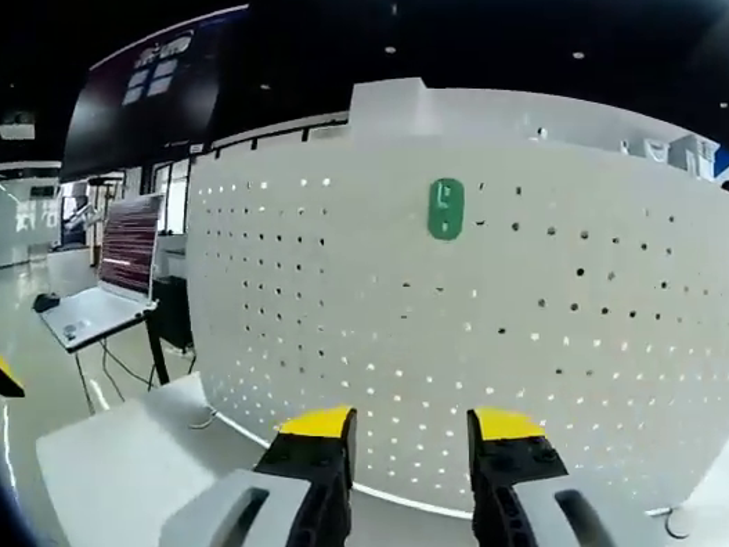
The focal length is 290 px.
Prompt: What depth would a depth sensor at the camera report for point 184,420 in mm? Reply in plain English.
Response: Maybe 355mm.

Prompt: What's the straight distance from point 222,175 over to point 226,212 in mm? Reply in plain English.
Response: About 47mm apart.

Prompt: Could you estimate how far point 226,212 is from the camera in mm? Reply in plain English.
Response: Estimated at 305mm.

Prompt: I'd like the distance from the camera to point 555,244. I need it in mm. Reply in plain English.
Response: The camera is 168mm from point 555,244.

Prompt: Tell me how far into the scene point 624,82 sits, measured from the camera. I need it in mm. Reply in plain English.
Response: Depth: 1365mm.

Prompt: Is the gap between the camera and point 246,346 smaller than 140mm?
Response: No.

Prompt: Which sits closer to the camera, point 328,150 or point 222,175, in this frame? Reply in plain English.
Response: I'd say point 328,150.

